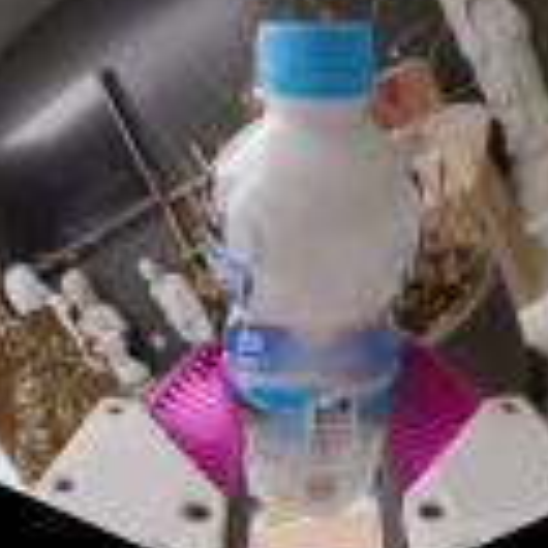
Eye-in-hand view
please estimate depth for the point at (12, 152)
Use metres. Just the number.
2.65
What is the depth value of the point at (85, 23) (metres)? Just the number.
2.36
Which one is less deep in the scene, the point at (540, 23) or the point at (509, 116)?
point at (509, 116)
